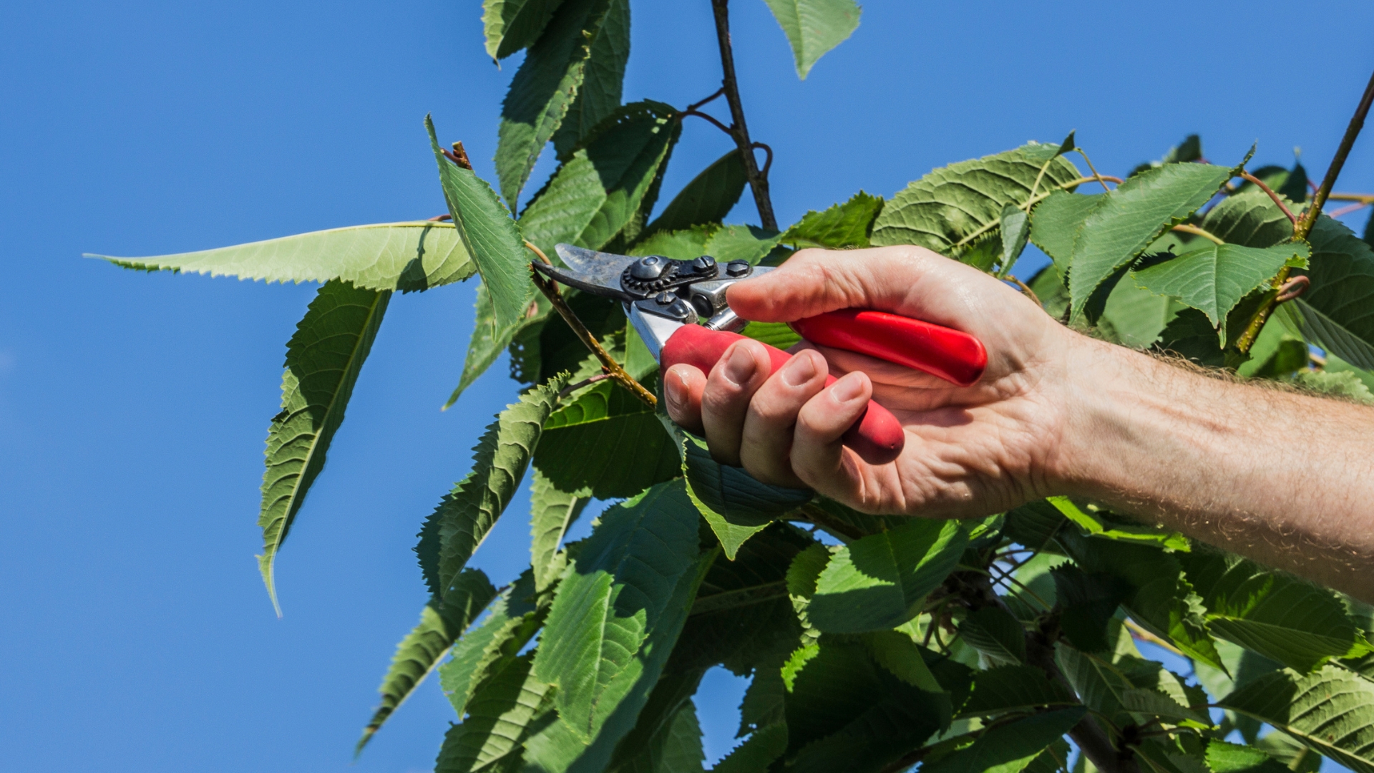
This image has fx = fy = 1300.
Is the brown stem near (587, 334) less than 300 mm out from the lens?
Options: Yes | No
No
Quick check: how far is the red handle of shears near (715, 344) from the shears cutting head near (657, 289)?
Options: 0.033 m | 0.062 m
0.062 m
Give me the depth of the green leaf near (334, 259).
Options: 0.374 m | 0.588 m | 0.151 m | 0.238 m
0.588 m
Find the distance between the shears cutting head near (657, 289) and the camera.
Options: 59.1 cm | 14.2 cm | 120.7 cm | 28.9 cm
59.1 cm
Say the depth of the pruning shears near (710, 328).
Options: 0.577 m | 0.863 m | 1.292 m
0.577 m
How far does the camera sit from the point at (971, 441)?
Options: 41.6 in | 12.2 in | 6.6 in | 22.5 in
22.5 in
